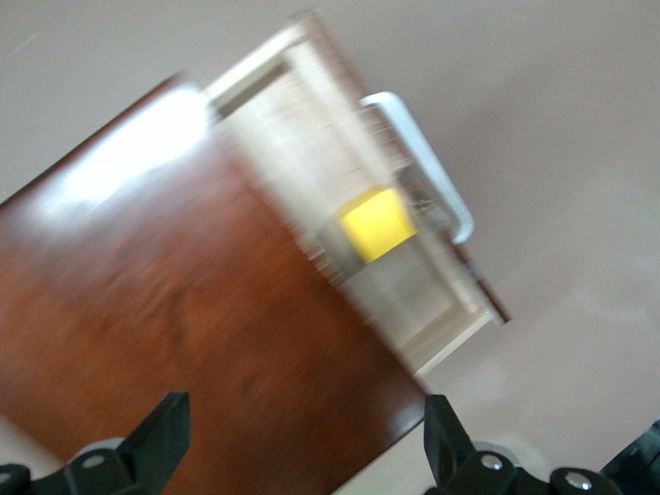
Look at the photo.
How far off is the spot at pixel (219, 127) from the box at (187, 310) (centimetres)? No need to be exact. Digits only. 13
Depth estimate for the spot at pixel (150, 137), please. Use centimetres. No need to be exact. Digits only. 27
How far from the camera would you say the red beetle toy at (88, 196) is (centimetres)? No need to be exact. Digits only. not in the image
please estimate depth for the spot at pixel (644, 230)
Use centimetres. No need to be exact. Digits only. 62
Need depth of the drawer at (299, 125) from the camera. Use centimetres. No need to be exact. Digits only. 37
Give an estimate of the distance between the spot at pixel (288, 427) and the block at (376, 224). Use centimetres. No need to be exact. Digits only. 19
